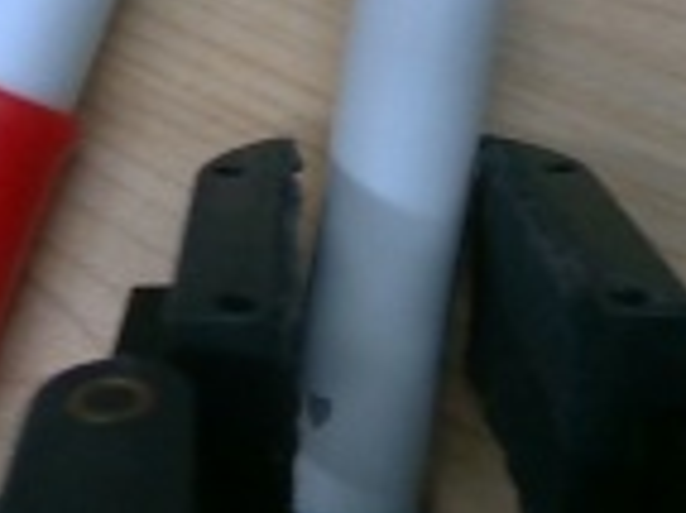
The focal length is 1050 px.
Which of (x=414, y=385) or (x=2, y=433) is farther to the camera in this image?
(x=2, y=433)

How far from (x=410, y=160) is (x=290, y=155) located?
12mm

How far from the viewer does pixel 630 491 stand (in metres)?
0.073

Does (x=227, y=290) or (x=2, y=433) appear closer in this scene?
(x=227, y=290)

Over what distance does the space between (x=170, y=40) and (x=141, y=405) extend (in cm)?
5.8

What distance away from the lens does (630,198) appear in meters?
0.113

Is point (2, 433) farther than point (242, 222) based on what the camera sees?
Yes

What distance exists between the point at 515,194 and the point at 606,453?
21 mm

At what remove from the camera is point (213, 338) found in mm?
68

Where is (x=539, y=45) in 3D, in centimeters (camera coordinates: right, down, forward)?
(2.1, -2.3, 11.2)

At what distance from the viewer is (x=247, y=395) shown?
0.069 meters

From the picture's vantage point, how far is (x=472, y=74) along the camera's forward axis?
0.275ft

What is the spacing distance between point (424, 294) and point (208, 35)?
45 millimetres

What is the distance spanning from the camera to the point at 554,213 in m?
0.079

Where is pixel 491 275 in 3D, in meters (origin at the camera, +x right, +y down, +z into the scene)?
(0.012, 0.001, 0.086)

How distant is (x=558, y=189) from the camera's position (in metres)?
0.082

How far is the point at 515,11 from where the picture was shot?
11.2 cm
